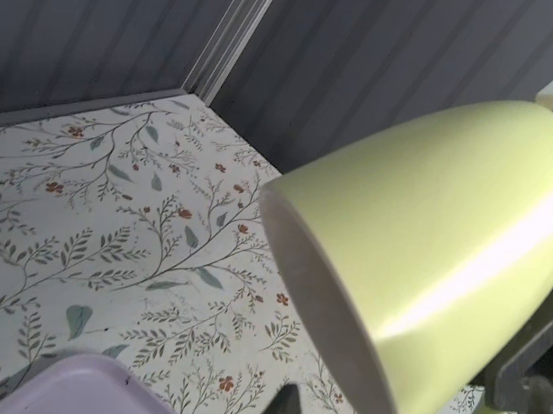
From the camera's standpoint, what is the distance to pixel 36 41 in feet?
1.790

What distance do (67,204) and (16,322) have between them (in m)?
0.129

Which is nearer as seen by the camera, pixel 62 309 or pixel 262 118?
pixel 62 309

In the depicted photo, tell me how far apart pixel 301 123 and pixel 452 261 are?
26.91 inches

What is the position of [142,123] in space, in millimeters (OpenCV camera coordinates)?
(-167, -109, 669)

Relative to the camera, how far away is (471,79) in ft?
2.025

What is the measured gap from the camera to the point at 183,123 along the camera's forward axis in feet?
2.361

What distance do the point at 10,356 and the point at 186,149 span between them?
1.084 ft

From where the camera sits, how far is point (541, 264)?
0.397 ft

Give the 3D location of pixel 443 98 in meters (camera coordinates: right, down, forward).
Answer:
(0.257, -0.158, 0.647)

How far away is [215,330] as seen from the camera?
1.643ft

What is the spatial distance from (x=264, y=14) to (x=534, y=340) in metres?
0.701

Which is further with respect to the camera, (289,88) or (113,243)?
(289,88)

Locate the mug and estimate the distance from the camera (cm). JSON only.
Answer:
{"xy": [437, 249], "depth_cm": 10.9}

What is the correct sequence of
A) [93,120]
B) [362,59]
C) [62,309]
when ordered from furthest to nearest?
[362,59], [93,120], [62,309]

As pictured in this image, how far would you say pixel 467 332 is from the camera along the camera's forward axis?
0.364 ft

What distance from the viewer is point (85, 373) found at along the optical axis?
16.28 inches

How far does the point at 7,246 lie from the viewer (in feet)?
1.520
